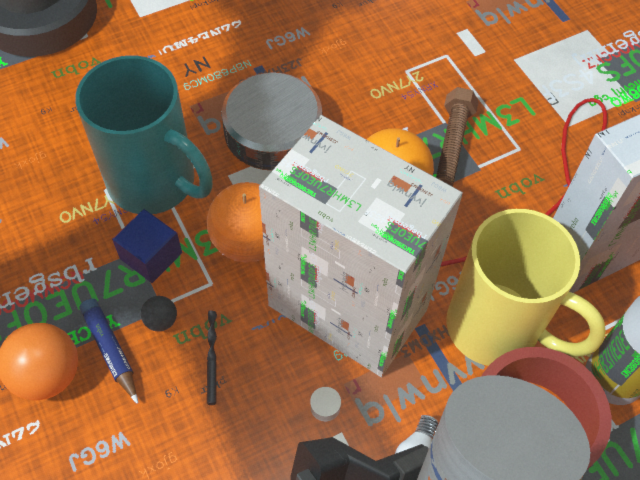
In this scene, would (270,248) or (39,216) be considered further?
(39,216)

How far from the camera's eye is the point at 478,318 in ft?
1.874

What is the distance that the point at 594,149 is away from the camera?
1.723 feet

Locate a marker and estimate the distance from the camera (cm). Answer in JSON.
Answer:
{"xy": [109, 346], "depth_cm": 60.9}

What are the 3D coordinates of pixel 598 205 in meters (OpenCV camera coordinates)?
(0.184, -0.023, 0.546)

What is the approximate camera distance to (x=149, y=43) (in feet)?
2.549

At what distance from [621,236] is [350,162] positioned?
21.8 cm

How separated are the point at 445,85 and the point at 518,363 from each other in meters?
0.290

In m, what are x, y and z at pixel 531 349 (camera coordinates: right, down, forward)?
(0.148, 0.076, 0.578)

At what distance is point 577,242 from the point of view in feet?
1.929

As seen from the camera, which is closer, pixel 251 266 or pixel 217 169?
pixel 251 266

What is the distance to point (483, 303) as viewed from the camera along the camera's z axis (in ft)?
1.811

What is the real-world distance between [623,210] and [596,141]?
5.6 centimetres

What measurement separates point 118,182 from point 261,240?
0.409ft

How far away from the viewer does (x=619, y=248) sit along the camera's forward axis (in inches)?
24.16

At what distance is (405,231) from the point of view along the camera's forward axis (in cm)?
48.3

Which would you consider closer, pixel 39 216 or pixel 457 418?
pixel 457 418

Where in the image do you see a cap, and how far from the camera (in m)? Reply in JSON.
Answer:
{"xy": [325, 404], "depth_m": 0.593}

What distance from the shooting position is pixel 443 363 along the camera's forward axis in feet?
2.042
